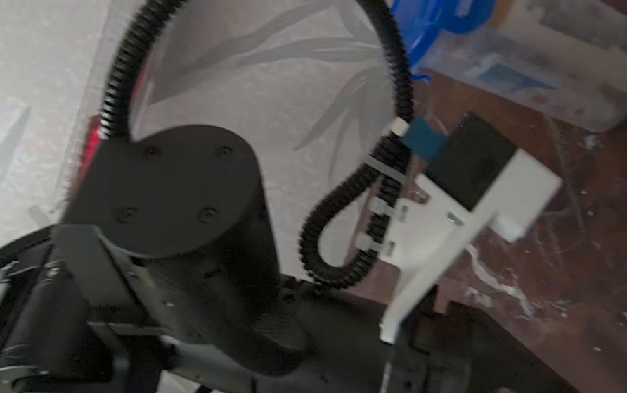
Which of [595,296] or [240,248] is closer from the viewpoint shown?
[240,248]

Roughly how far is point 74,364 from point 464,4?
0.238 m

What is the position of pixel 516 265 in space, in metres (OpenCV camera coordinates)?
(0.153, 0.048, 0.347)

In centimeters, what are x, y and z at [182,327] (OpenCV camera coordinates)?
(-4.8, 4.5, 18.3)

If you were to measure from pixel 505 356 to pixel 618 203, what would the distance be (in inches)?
5.76

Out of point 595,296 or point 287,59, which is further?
point 287,59

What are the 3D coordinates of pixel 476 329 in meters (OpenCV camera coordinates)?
(0.070, 0.052, 0.200)

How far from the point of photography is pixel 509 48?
0.830 ft

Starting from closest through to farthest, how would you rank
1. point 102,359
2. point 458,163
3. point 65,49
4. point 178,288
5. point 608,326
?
1. point 178,288
2. point 458,163
3. point 102,359
4. point 608,326
5. point 65,49

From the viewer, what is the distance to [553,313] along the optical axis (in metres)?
0.301

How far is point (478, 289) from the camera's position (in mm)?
385

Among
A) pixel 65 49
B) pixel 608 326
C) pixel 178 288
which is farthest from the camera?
pixel 65 49

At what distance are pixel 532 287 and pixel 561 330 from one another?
3.9 cm

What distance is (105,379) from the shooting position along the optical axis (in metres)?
0.216

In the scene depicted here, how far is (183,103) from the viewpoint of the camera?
0.688m

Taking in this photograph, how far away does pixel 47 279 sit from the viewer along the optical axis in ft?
0.761

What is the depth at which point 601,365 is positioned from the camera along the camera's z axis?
0.260 metres

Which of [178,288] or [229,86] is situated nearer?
[178,288]

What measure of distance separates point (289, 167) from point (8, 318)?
1.715 feet

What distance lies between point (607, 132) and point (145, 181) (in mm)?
280

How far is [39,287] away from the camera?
0.230m

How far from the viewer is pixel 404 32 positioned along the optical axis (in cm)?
26.7
